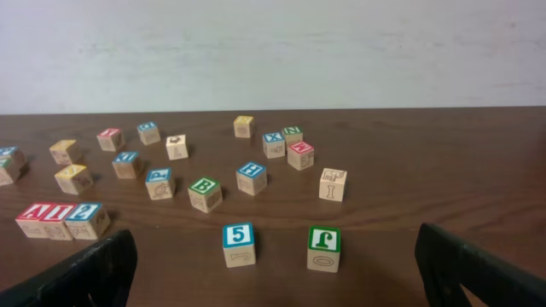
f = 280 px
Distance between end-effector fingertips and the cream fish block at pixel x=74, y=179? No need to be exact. 39 cm.
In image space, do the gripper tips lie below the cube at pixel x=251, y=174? Yes.
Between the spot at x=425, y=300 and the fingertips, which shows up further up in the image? The fingertips.
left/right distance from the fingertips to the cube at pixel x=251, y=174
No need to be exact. 3 cm left.
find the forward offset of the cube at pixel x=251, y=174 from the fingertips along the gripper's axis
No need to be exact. 25 cm.
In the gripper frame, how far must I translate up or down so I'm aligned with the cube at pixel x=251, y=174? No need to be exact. 11 cm down.
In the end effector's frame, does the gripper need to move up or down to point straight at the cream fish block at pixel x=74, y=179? Down.
